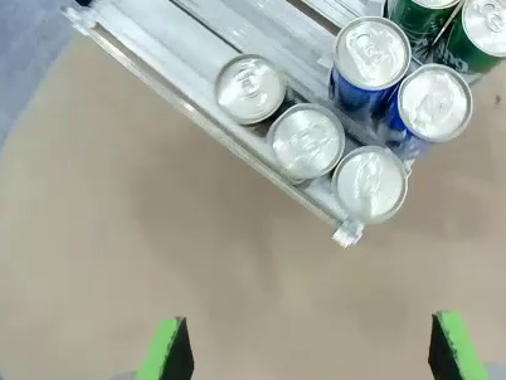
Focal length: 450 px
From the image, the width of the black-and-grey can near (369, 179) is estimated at 2.1in.
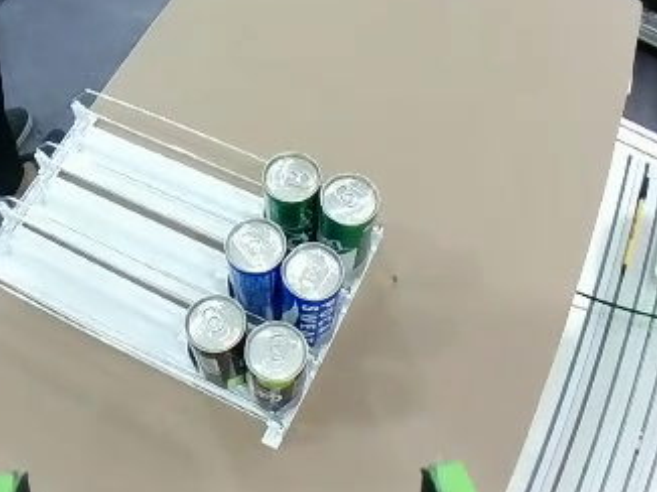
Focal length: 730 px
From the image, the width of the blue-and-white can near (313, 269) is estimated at 1.9in.
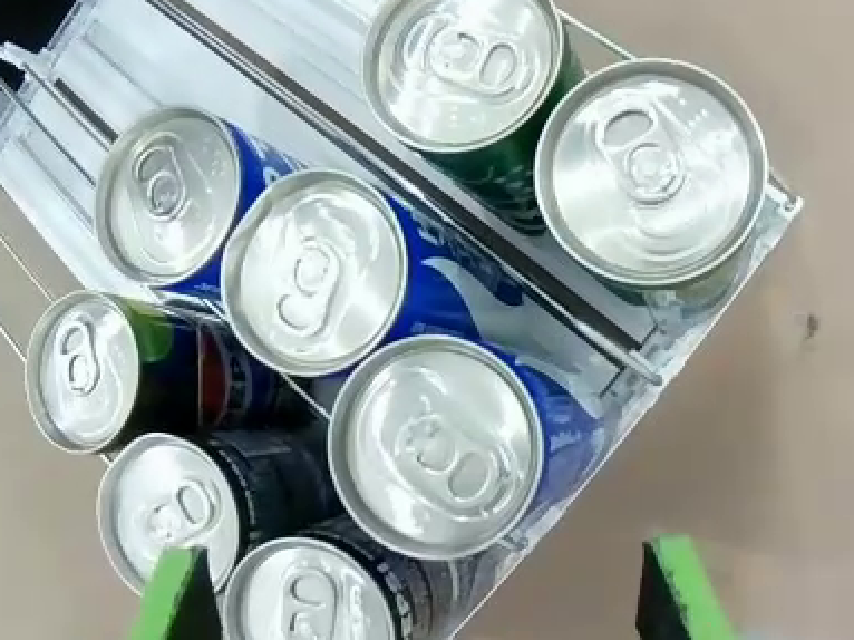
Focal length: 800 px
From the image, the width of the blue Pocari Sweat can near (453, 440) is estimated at 2.1in.
